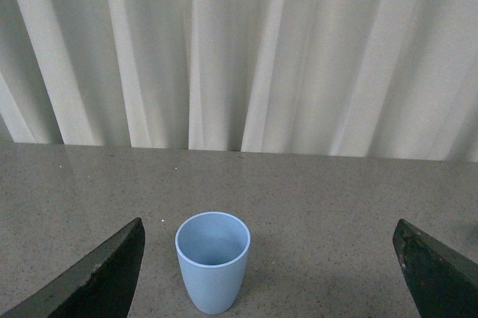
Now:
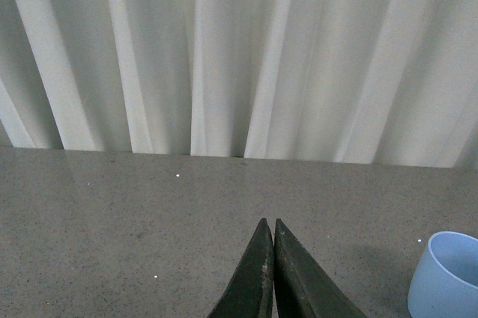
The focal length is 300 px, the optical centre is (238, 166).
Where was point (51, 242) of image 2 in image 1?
[53, 231]
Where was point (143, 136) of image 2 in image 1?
[142, 131]
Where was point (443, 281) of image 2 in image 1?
hidden
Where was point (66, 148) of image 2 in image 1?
[66, 143]
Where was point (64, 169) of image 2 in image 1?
[65, 163]
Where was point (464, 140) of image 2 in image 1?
[455, 133]
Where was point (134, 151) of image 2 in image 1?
[133, 145]
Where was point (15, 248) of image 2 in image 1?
[18, 238]
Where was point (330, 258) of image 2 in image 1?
[324, 245]
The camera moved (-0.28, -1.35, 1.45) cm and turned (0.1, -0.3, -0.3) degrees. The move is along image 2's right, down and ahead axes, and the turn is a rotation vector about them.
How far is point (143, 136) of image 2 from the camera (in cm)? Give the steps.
In image 1: (142, 131)
Lens distortion: small
Corrected for the turn = (142, 131) rotated by (-0.1, 0.3, 0.3) degrees = (144, 131)
Disparity in y = 131 - 136 = -5 px, too small to triangulate
Depth ≈ 63.0 cm
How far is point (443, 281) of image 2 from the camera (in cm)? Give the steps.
In image 1: hidden, so can't triangulate
Depth ≈ 29.4 cm
